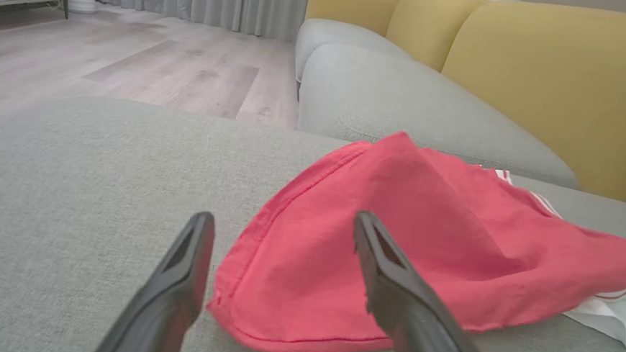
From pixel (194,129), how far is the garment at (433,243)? 30.2 centimeters.
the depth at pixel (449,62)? 164.1 centimeters.
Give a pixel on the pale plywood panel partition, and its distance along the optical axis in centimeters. The camera can't see the pale plywood panel partition from here.
